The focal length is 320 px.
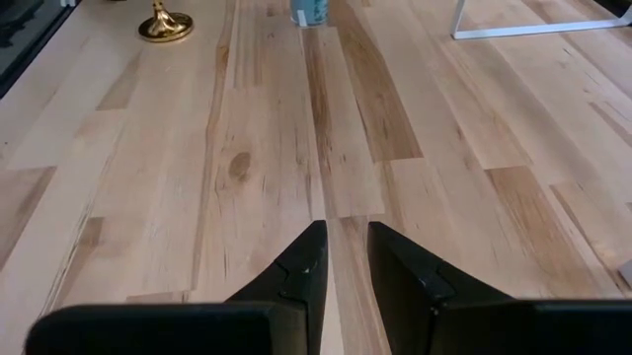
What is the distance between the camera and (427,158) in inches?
10.69

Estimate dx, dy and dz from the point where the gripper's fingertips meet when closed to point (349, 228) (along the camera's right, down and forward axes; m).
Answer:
(0.009, 0.016, 0.122)

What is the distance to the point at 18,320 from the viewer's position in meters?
0.195

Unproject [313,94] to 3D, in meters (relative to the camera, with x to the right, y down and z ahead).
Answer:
(-0.009, -0.089, 0.327)

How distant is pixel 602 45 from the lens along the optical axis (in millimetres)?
376

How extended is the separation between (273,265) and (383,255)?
31 millimetres

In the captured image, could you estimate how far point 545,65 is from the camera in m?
0.352

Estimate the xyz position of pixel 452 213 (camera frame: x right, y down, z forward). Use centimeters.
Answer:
(9.7, 2.4, 23.7)

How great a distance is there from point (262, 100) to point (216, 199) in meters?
0.124

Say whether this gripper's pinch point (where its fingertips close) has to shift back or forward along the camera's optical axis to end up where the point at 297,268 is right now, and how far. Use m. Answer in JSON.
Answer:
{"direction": "back", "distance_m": 0.039}

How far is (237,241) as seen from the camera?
8.91 inches

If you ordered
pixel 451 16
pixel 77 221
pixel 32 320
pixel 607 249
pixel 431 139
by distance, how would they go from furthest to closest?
1. pixel 451 16
2. pixel 431 139
3. pixel 77 221
4. pixel 607 249
5. pixel 32 320

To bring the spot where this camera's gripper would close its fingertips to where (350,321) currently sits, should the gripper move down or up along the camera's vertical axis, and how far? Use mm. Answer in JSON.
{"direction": "down", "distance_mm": 66}

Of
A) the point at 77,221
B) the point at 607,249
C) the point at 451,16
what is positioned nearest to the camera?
the point at 607,249

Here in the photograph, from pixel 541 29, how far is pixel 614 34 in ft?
0.278

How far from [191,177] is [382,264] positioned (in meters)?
0.216

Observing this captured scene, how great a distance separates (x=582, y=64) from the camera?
35.3 cm

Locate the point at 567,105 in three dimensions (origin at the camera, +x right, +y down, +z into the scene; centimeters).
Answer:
(24.0, -7.5, 31.1)

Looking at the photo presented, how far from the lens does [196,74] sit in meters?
0.352

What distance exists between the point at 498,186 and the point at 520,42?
23.7 cm

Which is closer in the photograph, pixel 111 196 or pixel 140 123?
pixel 111 196

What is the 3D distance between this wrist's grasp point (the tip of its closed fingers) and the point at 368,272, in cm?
11.2

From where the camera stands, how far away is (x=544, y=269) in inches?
8.26

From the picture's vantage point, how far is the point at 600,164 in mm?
265

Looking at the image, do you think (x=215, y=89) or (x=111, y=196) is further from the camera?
(x=215, y=89)

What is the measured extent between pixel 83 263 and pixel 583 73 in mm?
494

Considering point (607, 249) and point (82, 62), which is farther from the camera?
point (82, 62)
